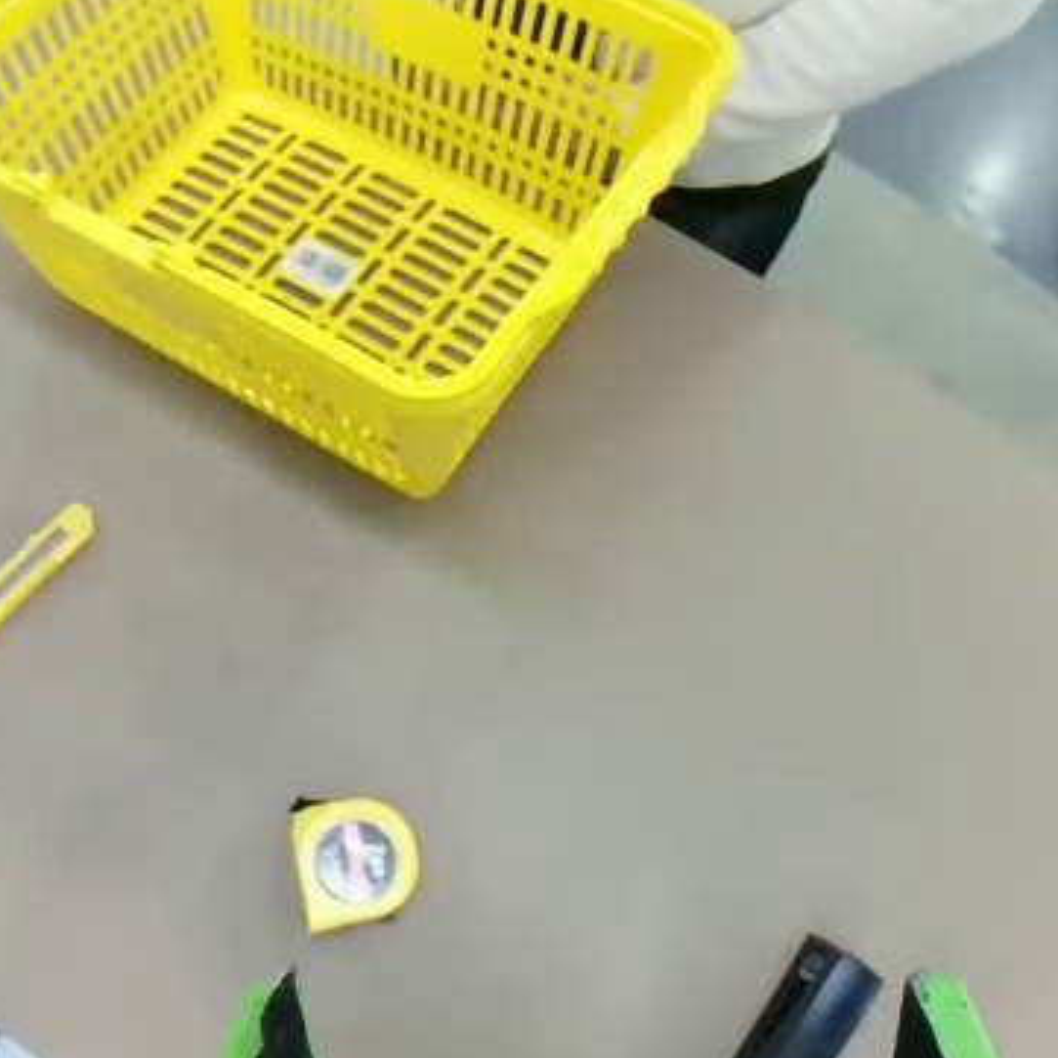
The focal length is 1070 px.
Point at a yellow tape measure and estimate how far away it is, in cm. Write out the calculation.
Location: (353, 848)
Opposite edges: (348, 800), (366, 922)
Span in pixels = sqrt((366 - 348)^2 + (922 - 800)^2) = 123 px
Real span: about 5.8 cm
Depth = focal length * real span / span in pixels = 1070 * 5.8 / 123 = 50.5 cm
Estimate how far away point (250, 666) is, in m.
0.53
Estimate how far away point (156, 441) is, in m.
0.55
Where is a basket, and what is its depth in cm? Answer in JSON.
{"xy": [341, 174], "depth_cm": 59.8}
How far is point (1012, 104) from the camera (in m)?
1.96
